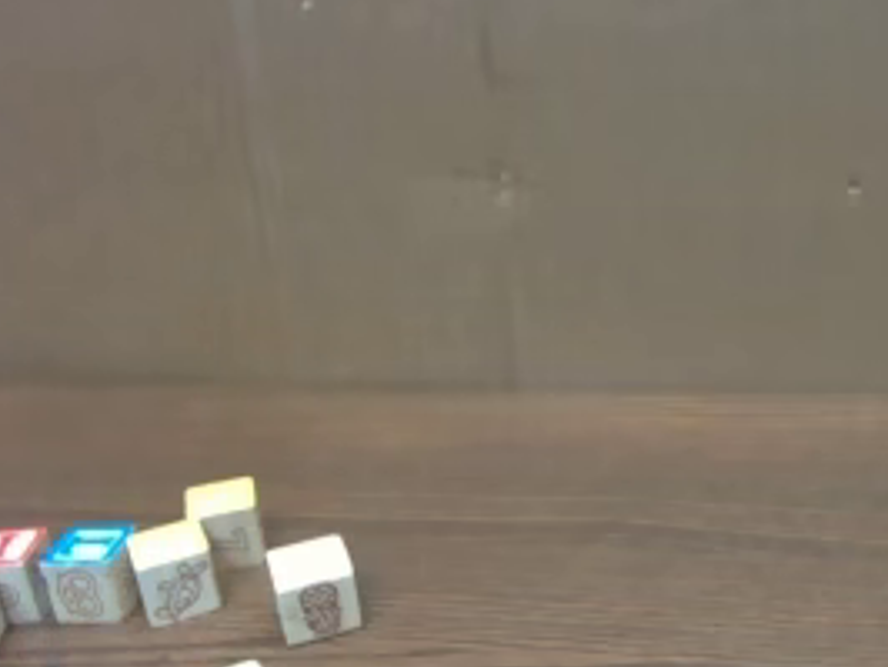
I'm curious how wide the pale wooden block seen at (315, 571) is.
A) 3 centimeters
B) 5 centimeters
A
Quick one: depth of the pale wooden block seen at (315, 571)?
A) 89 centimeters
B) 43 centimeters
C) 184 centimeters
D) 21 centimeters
B
